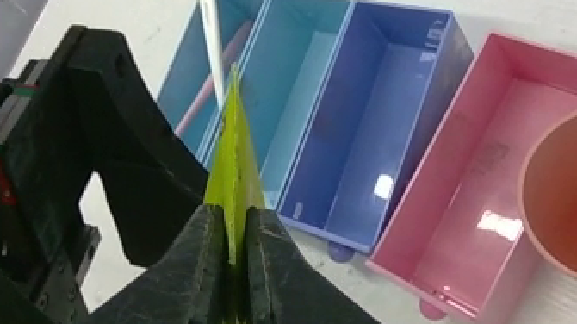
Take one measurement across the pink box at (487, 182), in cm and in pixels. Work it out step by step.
Real size ≈ 17.9 cm
Edge pixels: (427, 316), (549, 48)
Apparent size = √((549 − 427)² + (316 − 48)²) = 294 px
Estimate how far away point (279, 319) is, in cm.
8.3
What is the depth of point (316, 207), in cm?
50.2
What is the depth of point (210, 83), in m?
0.571
